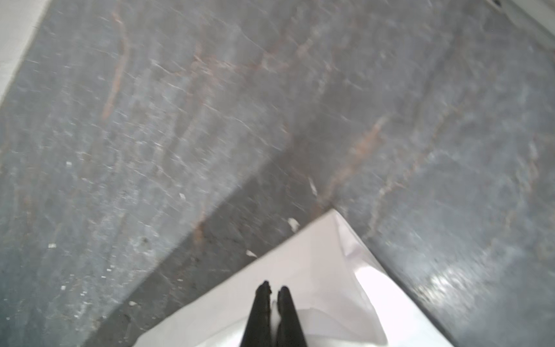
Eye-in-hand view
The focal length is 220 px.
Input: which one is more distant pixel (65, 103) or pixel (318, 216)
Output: pixel (65, 103)
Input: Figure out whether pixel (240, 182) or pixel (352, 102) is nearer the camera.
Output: pixel (352, 102)
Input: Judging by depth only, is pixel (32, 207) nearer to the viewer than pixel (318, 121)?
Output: no
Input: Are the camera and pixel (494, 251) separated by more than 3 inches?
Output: yes
